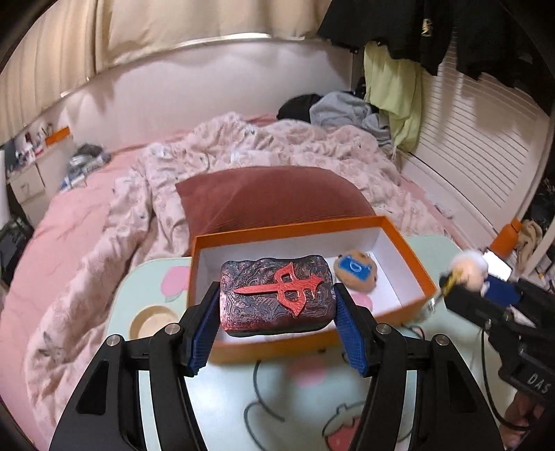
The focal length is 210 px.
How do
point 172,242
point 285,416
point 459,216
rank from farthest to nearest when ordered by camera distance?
1. point 459,216
2. point 172,242
3. point 285,416

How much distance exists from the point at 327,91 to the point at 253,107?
1.537ft

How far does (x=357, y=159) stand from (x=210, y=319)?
0.78 meters

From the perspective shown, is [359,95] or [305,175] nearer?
[305,175]

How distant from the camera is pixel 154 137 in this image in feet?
3.39

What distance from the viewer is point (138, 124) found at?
3.109 ft

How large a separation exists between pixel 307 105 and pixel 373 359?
1174 mm

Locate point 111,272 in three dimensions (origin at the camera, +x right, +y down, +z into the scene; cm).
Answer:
(-32.7, 7.8, 32.6)

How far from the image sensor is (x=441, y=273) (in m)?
0.26

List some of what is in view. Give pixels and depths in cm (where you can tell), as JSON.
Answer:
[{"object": "rumpled pink quilt", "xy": [278, 146], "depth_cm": 78.6}, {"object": "open orange box", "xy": [288, 227], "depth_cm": 24.1}, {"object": "cable", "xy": [484, 370]}, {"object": "red-brown pillow", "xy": [271, 194], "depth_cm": 30.6}, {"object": "red sword emblem", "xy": [278, 288], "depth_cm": 9.9}]

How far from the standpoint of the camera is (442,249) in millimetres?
297

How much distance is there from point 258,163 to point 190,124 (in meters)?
0.84

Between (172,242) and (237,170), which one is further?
(172,242)

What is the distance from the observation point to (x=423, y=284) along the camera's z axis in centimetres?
18.7

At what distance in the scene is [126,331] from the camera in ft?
0.65

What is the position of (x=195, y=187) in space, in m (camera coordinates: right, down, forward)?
(-0.161, -0.091, 0.401)

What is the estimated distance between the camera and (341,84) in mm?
1048

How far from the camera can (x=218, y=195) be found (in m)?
0.34
